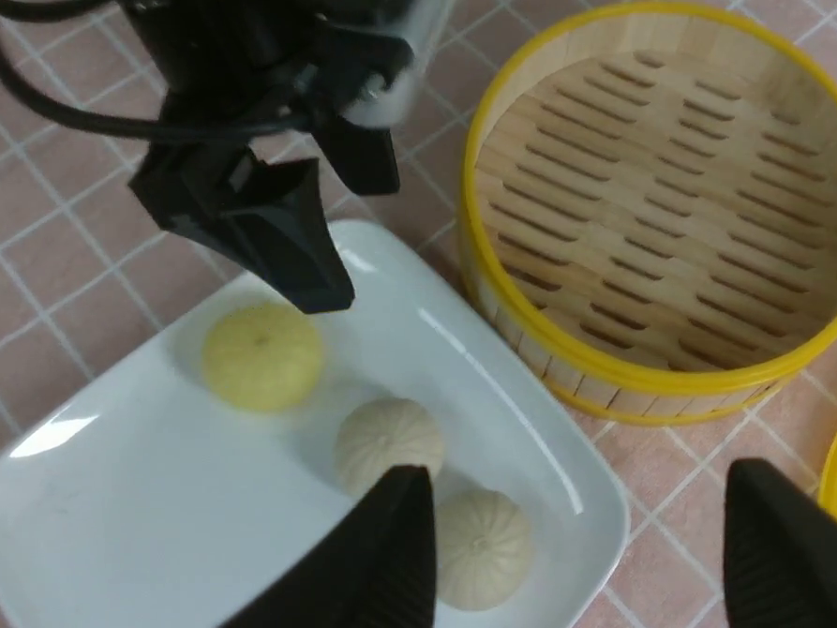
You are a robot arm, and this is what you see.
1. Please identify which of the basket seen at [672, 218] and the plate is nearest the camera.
The plate
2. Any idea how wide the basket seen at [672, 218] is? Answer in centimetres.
Roughly 23.3cm
